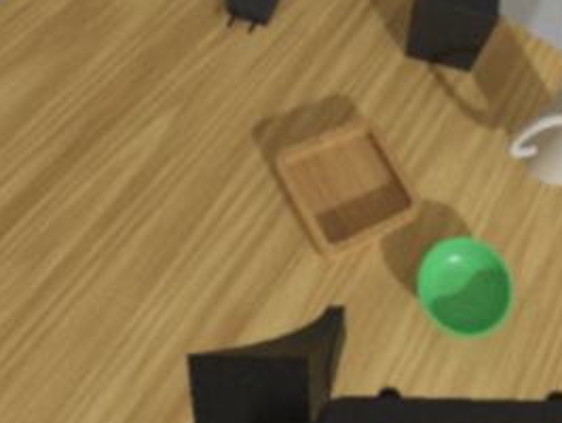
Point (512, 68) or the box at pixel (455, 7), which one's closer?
box at pixel (455, 7)

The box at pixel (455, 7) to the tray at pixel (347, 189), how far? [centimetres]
18

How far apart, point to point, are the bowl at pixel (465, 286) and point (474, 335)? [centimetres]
5

